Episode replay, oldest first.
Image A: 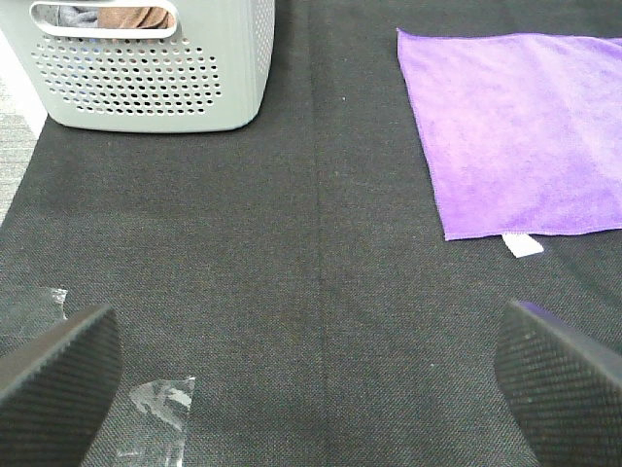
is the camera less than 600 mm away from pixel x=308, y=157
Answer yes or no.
Yes.

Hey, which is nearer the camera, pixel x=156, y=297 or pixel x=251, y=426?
Pixel x=251, y=426 is nearer.

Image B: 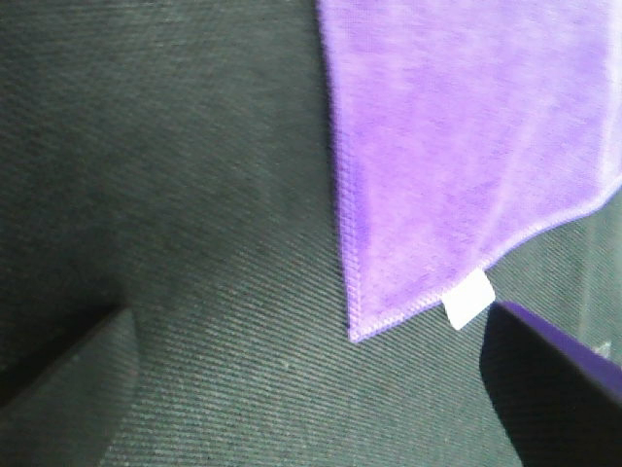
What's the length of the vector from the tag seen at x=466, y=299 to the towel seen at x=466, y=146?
roughly 64 mm

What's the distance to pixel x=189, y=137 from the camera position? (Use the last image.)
It's 124 mm away.

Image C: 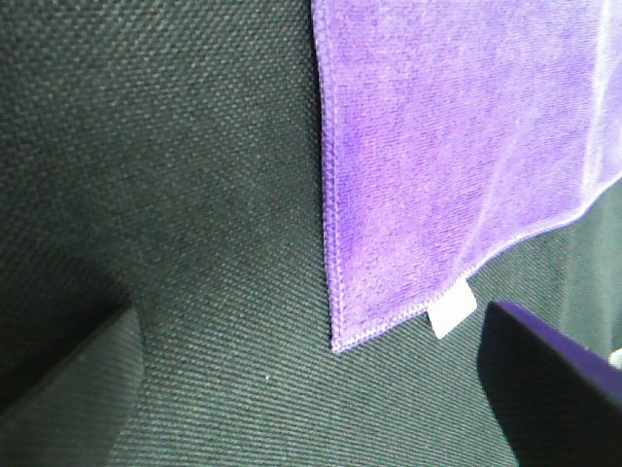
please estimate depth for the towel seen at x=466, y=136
It's about 177 mm away.

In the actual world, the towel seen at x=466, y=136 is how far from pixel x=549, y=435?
My estimate is 111 mm.

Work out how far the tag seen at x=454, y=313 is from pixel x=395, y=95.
I'd say 99 mm.

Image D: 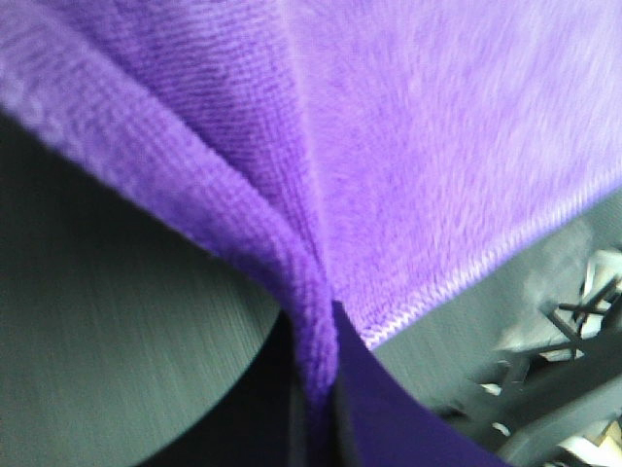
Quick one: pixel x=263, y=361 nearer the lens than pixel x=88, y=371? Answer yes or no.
Yes.

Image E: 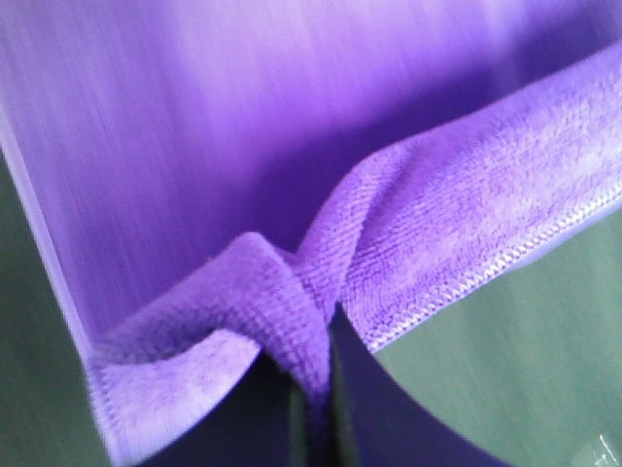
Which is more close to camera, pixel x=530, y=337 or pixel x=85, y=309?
Pixel x=85, y=309, by the look of it.

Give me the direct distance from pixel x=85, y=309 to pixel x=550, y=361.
The distance is about 176 mm.

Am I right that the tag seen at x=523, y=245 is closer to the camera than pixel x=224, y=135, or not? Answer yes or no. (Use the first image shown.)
Yes.

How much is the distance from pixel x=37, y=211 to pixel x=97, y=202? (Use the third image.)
I'd say 12 mm.

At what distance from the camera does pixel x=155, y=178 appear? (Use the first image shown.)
Estimated at 446 mm.

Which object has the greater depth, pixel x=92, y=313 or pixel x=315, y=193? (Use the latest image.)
It would be pixel x=315, y=193.

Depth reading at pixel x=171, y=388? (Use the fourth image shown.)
The camera is 143 mm from pixel x=171, y=388.

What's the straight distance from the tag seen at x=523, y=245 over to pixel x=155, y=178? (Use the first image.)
roughly 330 mm

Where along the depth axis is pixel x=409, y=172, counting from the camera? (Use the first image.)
Maybe 454 mm.

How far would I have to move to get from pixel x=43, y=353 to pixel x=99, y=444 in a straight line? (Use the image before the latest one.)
About 36 mm apart.

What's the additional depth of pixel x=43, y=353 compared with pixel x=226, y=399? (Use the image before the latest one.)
Pixel x=43, y=353 sits 42 mm further back.

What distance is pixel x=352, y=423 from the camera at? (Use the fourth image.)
69 mm.

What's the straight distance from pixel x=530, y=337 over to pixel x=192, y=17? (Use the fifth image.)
Best guess: 166 mm.

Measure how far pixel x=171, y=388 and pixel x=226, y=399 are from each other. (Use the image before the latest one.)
~75 mm

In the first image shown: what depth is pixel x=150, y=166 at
Approximately 455 mm.

